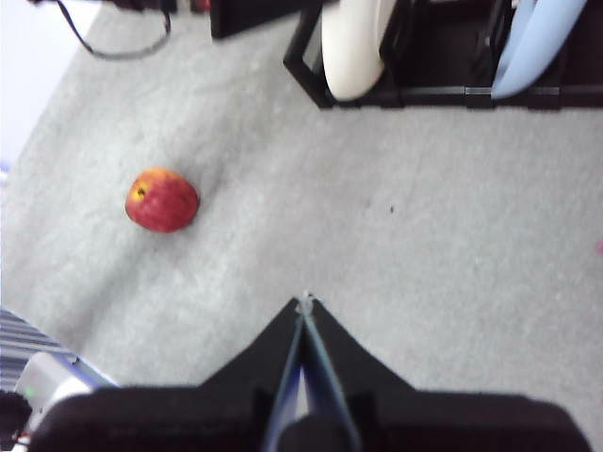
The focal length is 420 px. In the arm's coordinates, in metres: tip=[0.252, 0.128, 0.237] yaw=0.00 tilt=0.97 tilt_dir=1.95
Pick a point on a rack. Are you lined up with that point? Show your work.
Rack: at (415, 89)
Going straight down, the gripper lands at: (452, 393)
Offset right in the picture ≈ 0.013 m (measured parallel to the ground, though from here the point appears left of the landing spot)
Offset up in the picture ≈ 0.261 m
Picture right, in the arm's axes = (cos(yaw), sin(yaw)) = (cos(0.00), sin(0.00)) = (1.000, 0.000)
Picture up, in the arm's axes = (-sin(yaw), cos(yaw)) = (0.000, 1.000)
Move = offset right * picture right + offset up * picture up = 0.013 * (1.000, 0.000) + 0.261 * (0.000, 1.000) = (0.013, 0.261) m
Goal = tip + move = (0.252, 0.128) + (0.013, 0.261) = (0.265, 0.389) m
Length of the move = sqrt(0.013^2 + 0.261^2) = 0.261 m
Lined up (within 0.02 m)? 0.261 >= 0.02, so no
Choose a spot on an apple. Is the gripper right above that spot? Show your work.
Apple: at (162, 198)
Going straight down, the gripper lands at: (452, 393)
Offset right in the picture ≈ -0.263 m
Offset up in the picture ≈ 0.205 m
Picture right, in the arm's axes = (cos(yaw), sin(yaw)) = (cos(0.00), sin(0.00)) = (1.000, 0.000)
Picture up, in the arm's axes = (-sin(yaw), cos(yaw)) = (0.000, 1.000)
Move = offset right * picture right + offset up * picture up = -0.263 * (1.000, 0.000) + 0.205 * (0.000, 1.000) = (-0.263, 0.205) m
Goal = tip + move = (0.252, 0.128) + (-0.263, 0.205) = (-0.011, 0.333) m
Length of the move = sqrt((-0.263)^2 + 0.205^2) = 0.333 m
Lined up (within 0.02 m)? 0.333 >= 0.02, so no
